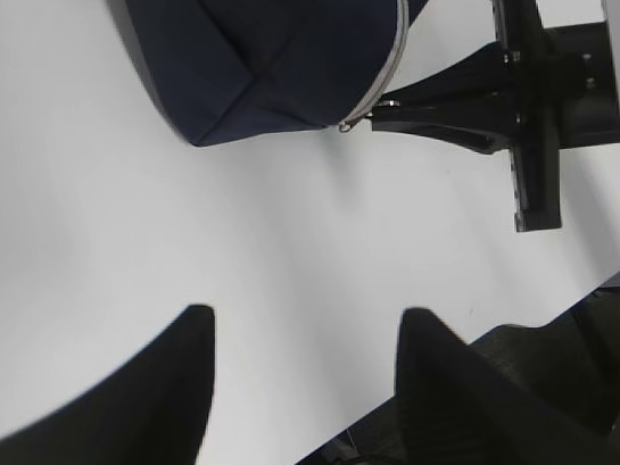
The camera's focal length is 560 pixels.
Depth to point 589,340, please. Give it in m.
1.44 metres

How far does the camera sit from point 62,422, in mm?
72 millimetres

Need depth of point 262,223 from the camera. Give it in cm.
39 centimetres

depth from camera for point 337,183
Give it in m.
0.42 metres

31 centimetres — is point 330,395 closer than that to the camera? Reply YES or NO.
NO

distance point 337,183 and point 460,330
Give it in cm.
14 centimetres

